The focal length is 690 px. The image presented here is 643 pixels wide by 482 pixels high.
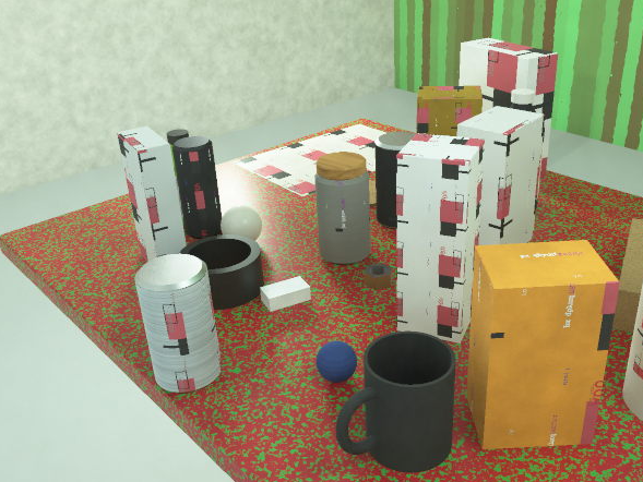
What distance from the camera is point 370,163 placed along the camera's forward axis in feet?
3.89

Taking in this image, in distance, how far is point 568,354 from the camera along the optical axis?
53.6cm

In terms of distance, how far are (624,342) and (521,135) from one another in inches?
10.21

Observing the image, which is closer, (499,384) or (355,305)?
(499,384)

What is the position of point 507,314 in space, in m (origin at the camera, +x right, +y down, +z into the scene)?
(0.139, 0.055, 0.518)

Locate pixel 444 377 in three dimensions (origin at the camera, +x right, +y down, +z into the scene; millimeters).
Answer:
(95, 105, 530)

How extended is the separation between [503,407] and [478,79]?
2.156 ft

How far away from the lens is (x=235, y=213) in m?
0.91

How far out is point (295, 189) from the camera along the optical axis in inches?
43.34

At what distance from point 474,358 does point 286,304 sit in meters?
0.27

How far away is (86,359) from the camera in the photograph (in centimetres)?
213.3

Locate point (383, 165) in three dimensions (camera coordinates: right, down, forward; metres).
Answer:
(0.083, -0.101, 0.917)

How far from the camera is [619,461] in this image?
56.1 cm

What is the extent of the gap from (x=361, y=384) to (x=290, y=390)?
69 millimetres

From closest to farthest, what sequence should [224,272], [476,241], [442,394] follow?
[442,394]
[476,241]
[224,272]

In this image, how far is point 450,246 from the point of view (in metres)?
0.67

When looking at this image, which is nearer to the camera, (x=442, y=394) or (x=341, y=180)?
(x=442, y=394)

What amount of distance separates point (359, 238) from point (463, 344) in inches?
8.09

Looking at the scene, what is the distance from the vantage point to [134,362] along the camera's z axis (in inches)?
28.19

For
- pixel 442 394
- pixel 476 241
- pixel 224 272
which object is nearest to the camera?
pixel 442 394

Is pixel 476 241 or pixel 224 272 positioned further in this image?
pixel 224 272

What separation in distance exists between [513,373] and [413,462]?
0.11m

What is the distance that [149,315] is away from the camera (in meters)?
0.63
